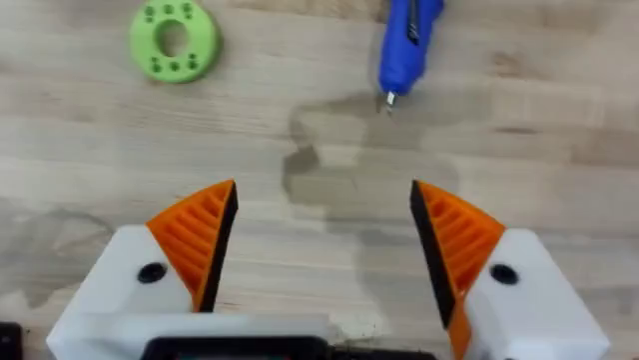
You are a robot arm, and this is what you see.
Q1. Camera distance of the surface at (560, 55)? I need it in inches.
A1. 15.8 inches

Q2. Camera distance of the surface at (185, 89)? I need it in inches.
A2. 15.9 inches

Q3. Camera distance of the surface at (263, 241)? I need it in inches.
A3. 16.8 inches

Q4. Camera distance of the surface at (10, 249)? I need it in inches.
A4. 16.8 inches

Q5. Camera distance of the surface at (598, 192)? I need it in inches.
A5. 16.5 inches

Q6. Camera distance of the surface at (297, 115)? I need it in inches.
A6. 16.1 inches

